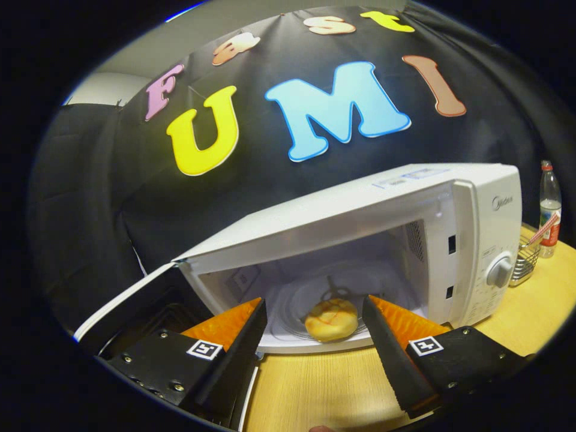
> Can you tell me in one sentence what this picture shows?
My two gripper fingers are reaching toward a round, golden-brown bread-like item at an open white microwave on a wooden table, with colourful letters on a black backdrop behind it.
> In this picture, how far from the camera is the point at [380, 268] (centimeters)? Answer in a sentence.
From the viewpoint of this photo, the point at [380, 268] is 33.3 centimetres away.
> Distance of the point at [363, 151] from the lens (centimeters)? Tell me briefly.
The point at [363, 151] is at a depth of 45.5 centimetres.
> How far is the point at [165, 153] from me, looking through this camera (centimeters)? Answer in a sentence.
The distance between the lens and the point at [165, 153] is 60.3 centimetres.
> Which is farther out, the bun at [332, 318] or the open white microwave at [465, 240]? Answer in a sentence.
When the bun at [332, 318] and the open white microwave at [465, 240] are compared by camera distance, the farther is the bun.
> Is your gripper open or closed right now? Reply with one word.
Open
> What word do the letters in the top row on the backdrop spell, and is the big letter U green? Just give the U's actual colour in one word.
Yellow
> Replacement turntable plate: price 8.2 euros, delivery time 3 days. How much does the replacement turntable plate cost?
The replacement turntable plate costs 8.2 euros.
